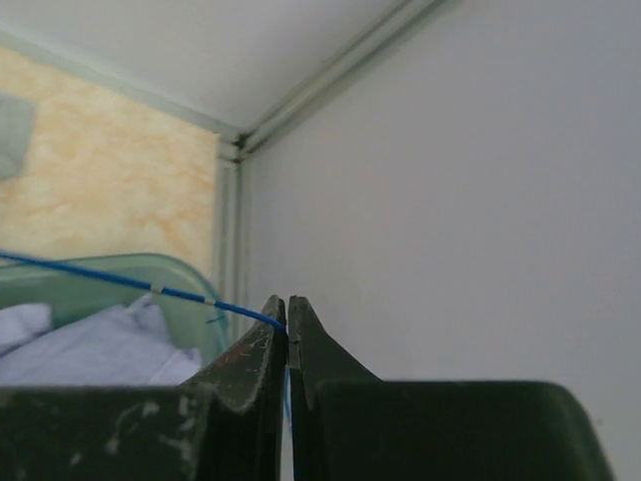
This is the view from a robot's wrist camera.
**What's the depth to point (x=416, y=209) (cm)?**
~42.1cm.

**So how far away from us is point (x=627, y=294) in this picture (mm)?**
~280mm.

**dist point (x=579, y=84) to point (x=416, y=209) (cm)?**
~16.2cm.

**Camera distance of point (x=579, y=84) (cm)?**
~33.1cm.

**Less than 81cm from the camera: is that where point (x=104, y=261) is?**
Yes.

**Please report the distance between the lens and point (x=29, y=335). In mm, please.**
~347mm.

